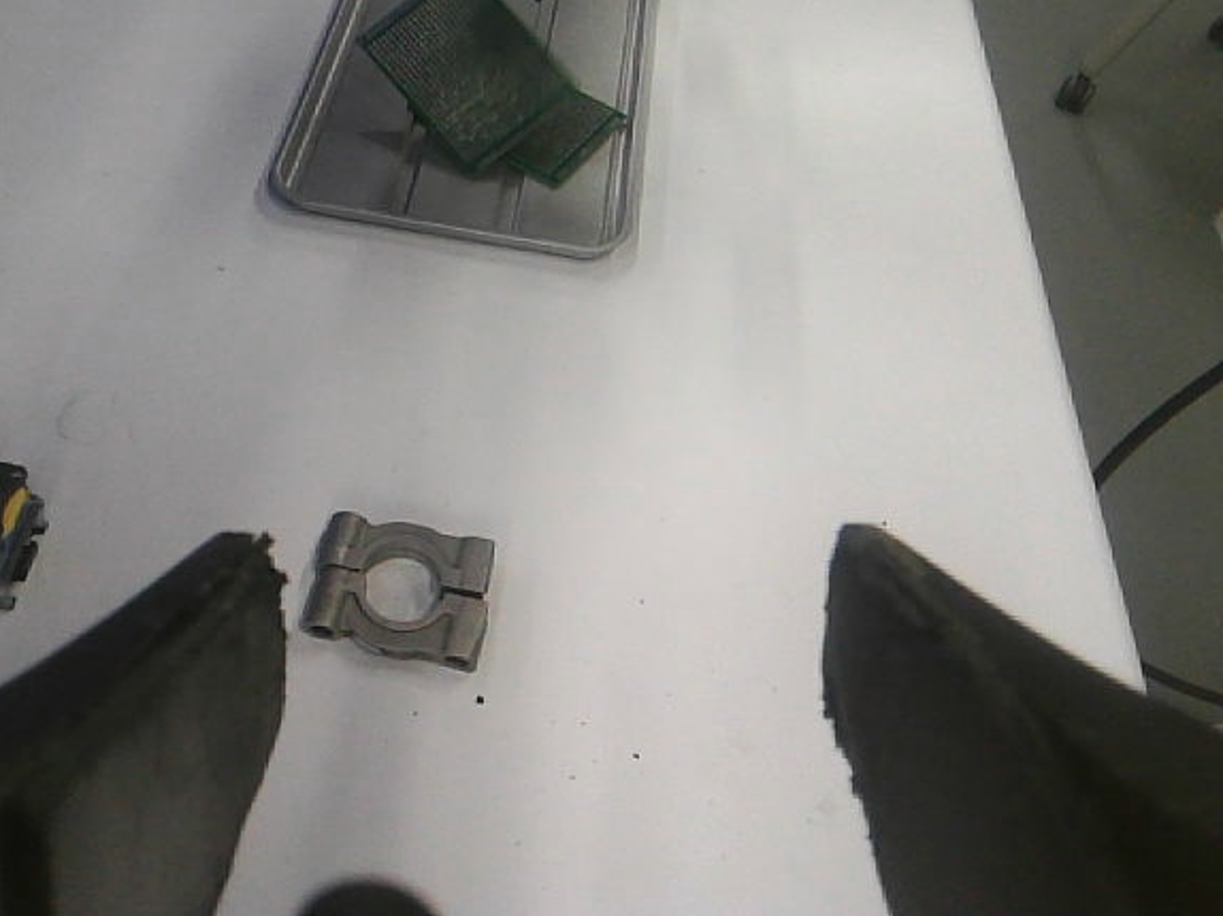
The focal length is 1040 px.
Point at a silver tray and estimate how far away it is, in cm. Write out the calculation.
Location: (354, 158)
Edges: (323, 44), (640, 101)
Apparent span = sqrt((640 - 323)^2 + (101 - 44)^2) = 322 px
Physical span: about 14.6 cm
Distance = focal length * physical span / apparent span = 1040 * 14.6 / 322 = 47.2 cm
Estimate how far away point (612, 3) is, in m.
0.53
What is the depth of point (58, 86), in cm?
44.8
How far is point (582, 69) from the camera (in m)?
0.49
